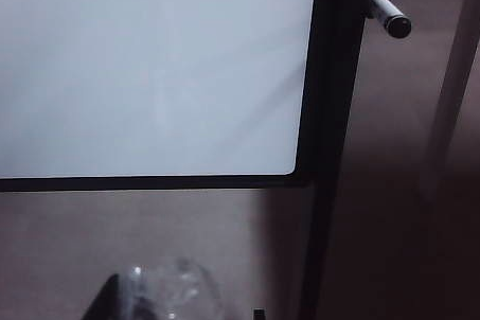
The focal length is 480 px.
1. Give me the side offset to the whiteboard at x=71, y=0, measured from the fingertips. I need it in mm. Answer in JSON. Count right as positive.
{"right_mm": -76}
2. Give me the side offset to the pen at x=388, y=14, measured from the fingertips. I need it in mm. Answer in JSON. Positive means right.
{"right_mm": 156}
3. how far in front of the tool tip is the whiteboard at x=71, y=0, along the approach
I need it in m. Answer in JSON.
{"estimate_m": 0.298}
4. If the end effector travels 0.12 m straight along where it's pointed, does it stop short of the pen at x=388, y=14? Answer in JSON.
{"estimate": true}
